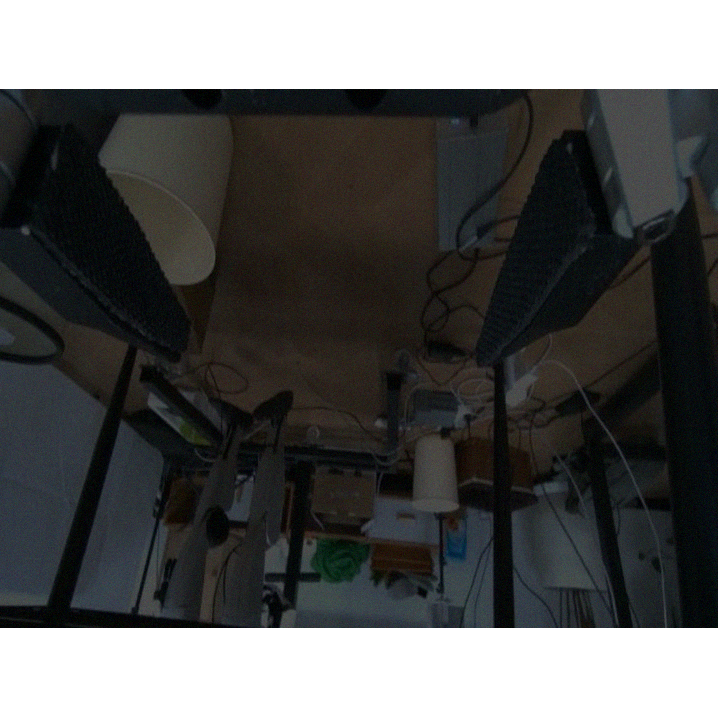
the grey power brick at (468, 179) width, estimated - 13.5 cm
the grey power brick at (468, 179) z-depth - 77.9 cm
